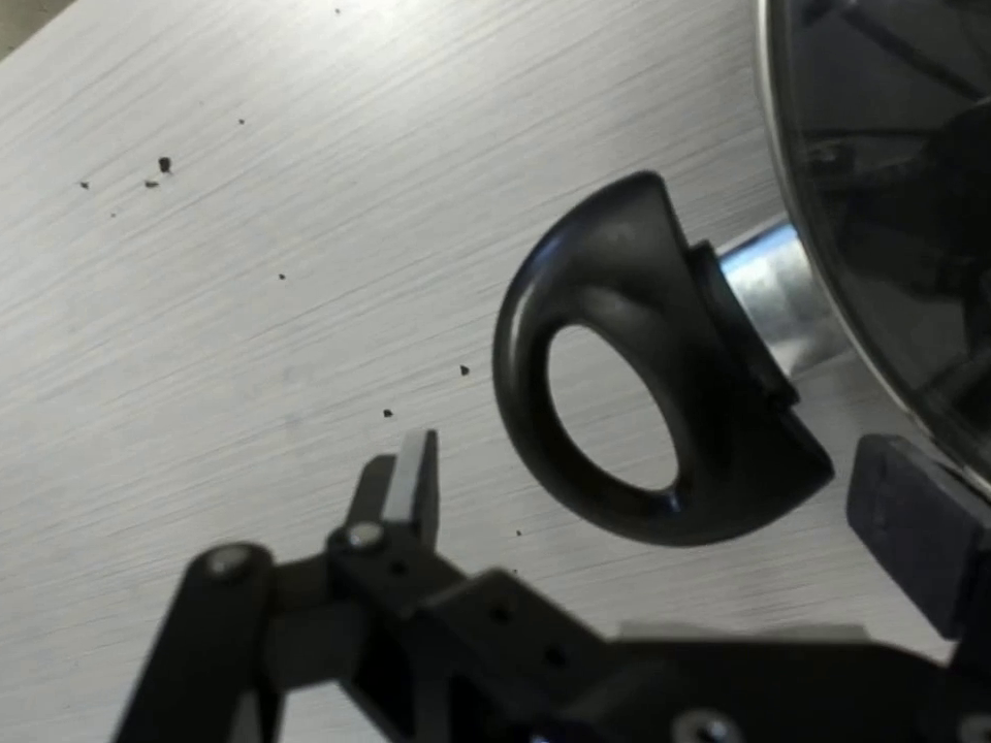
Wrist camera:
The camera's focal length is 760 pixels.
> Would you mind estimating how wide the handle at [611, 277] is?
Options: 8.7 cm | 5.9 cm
5.9 cm
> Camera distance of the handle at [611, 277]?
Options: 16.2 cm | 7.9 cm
16.2 cm
